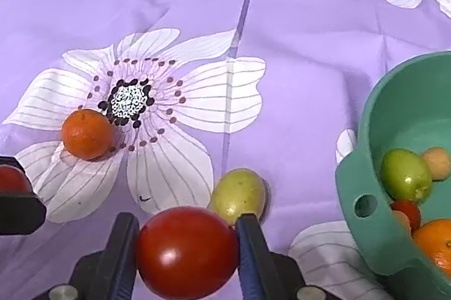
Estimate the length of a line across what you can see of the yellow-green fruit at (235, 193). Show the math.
Physical span ≈ 3.4 cm
Edges: (219, 180), (262, 214)
Span in pixels = √((262 − 219)² + (214 − 180)²) = 55 px
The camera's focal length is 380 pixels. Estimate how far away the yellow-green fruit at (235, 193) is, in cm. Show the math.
Depth = focal length × physical span ÷ span in pixels = 380 × 3.4 ÷ 55 = 23.5 cm
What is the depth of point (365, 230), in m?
0.149
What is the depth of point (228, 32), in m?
0.377
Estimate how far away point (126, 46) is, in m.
0.374
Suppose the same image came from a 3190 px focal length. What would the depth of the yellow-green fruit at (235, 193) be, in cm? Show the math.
Depth = focal length × physical span ÷ span in pixels = 3190 × 3.4 ÷ 55 = 197.2 cm
